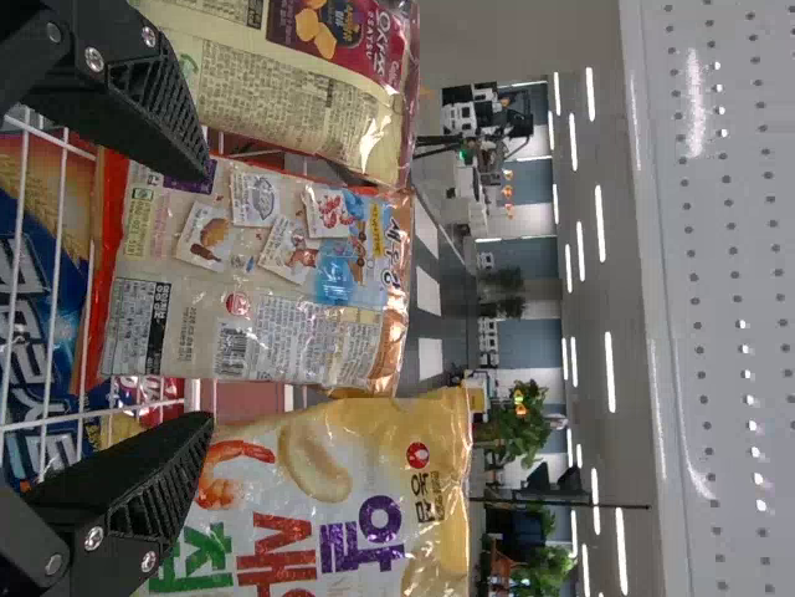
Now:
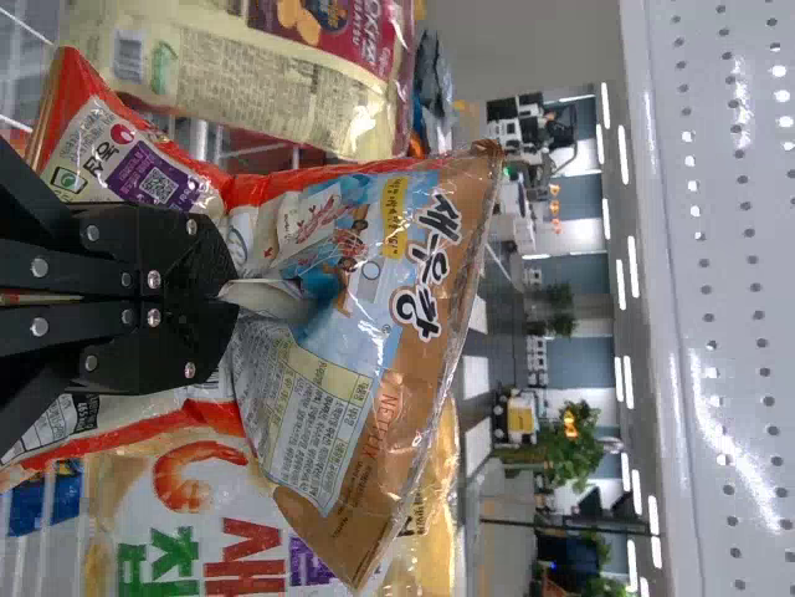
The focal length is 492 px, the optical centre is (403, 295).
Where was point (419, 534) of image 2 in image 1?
[440, 520]
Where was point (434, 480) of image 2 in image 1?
[451, 470]
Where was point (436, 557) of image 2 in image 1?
[455, 540]
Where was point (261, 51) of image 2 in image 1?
[280, 65]
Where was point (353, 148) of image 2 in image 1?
[363, 160]
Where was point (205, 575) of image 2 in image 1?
[238, 567]
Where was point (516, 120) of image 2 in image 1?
[471, 103]
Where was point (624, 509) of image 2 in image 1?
[569, 482]
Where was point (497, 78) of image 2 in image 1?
[458, 66]
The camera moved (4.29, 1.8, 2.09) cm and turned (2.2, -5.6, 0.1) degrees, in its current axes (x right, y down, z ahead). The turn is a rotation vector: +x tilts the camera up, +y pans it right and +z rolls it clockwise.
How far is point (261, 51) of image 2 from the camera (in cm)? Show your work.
Match in image 1: (280, 65)
Lens distortion: small
With the camera's turn undone = (280, 65) rotated by (-2.2, 5.6, -0.1) degrees = (331, 92)
Disparity in x = 331 − 261 = 70 px
Pixels from centre = 331 − 403 = -72 px
Depth = (focal length × move right − pixels from centre × move ahead) / disparity = (492 × 4.29 − (-72) × 2.09) / 70 = (2110.68 − (-150.48)) / 70 = 2261.16 / 70 = 32.3 cm
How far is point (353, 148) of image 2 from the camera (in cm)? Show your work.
Match in image 1: (363, 160)
Lens distortion: small
With the camera's turn undone = (363, 160) rotated by (-2.2, 5.6, -0.1) degrees = (411, 181)
Disparity in x = 411 − 353 = 58 px
Pixels from centre = 411 − 403 = 8 px
Depth = (focal length × move right − pixels from centre × move ahead) / disparity = (492 × 4.29 − 8 × 2.09) / 58 = (2110.68 − 16.72) / 58 = 2093.96 / 58 = 36.1 cm
